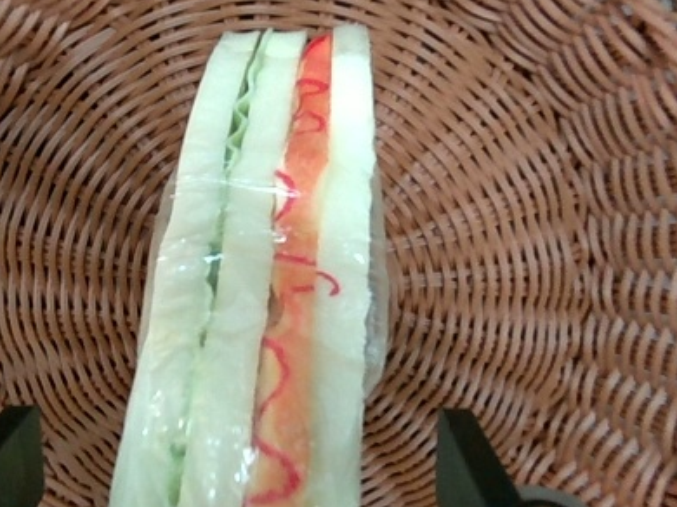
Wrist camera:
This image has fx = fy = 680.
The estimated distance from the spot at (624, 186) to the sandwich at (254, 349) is 14.0 centimetres.
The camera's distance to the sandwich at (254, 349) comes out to 14.1 centimetres.
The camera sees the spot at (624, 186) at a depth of 21.9 centimetres.
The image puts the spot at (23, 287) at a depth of 23.1 centimetres.
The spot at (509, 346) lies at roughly 24.2 centimetres from the camera.
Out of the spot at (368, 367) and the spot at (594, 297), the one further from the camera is the spot at (594, 297).
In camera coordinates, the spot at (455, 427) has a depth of 14.0 centimetres.
